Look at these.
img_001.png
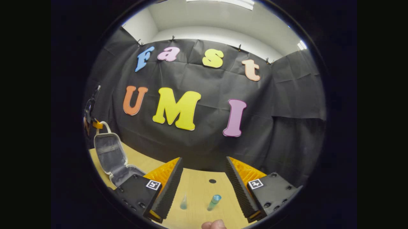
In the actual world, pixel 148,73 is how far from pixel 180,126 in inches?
24.5 inches
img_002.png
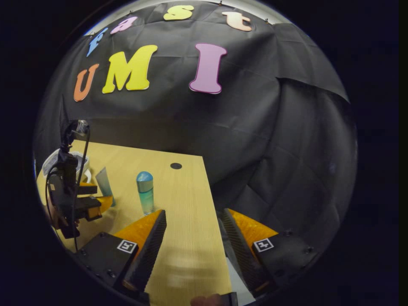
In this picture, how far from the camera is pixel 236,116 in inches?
30.7 inches
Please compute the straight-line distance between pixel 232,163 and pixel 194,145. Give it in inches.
11.1 inches
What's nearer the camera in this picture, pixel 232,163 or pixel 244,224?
pixel 244,224
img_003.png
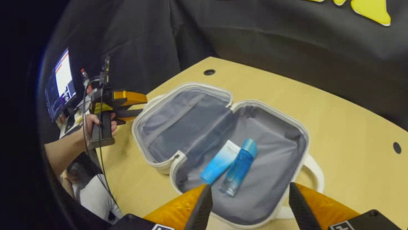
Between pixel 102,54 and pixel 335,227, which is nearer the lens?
pixel 335,227
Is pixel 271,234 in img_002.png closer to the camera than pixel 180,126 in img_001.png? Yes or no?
yes
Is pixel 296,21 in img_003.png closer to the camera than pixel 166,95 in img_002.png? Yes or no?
yes
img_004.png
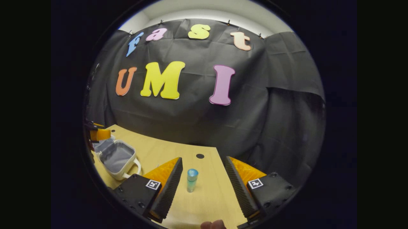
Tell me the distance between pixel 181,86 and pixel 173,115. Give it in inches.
9.9 inches
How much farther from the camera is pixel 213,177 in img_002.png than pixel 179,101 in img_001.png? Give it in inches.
5.5 inches
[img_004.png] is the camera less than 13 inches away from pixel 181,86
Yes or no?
no
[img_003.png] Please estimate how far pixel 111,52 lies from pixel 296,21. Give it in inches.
39.0 inches
